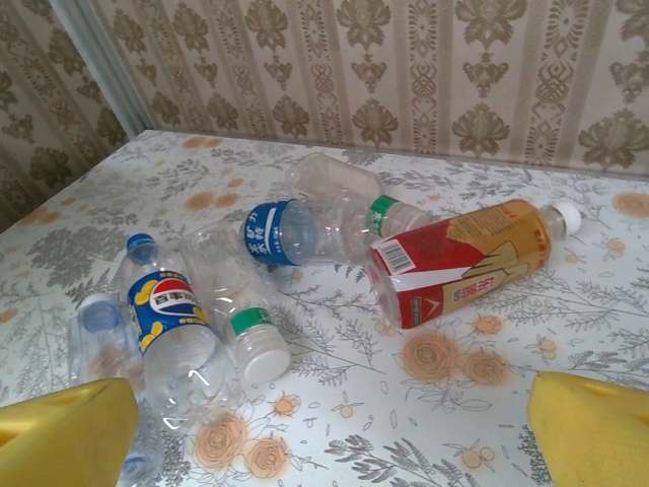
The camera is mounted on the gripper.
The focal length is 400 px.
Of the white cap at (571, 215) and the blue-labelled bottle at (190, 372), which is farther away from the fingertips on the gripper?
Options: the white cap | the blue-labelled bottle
the white cap
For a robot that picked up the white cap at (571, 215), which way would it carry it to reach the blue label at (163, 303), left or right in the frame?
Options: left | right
left
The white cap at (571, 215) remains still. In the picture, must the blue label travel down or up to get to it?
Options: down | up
up
